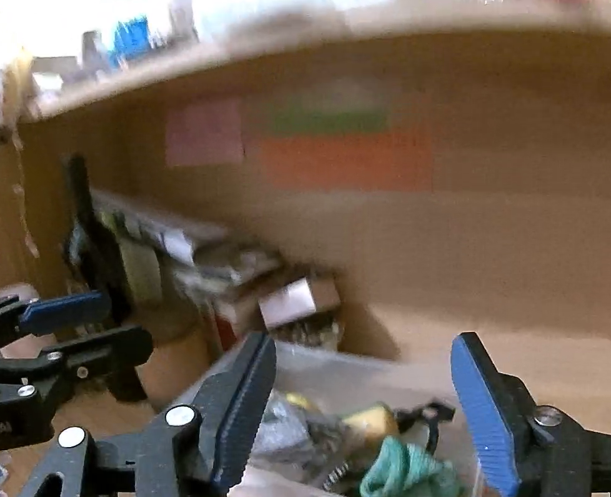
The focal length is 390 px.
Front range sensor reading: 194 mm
How far does the green cloth at (410, 476) lie from the point of view of this shot? No need to be exact.
Answer:
225 millimetres
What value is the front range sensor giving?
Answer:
The front range sensor reads 194 mm.
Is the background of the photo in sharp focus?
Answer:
No, the background is blurry.
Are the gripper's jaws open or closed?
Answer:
The gripper is open, with a wide gap between its jaws.
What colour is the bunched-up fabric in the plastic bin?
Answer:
The bunched-up fabric is green.
